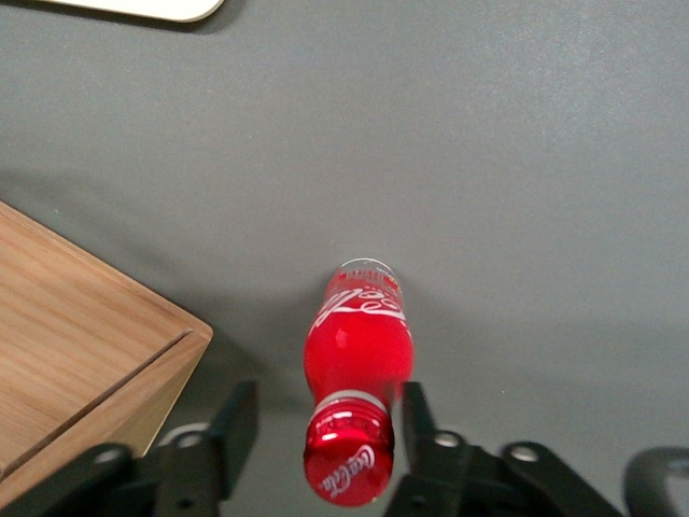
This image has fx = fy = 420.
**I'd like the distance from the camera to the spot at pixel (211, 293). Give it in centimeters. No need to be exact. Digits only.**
31

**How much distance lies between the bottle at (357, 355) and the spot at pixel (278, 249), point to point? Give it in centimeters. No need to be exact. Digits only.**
15

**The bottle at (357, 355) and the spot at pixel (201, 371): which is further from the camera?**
spot at pixel (201, 371)

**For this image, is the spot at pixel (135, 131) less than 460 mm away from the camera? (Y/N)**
Y

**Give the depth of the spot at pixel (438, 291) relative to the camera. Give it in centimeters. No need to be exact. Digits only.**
30

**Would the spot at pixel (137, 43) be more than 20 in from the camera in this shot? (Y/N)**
N

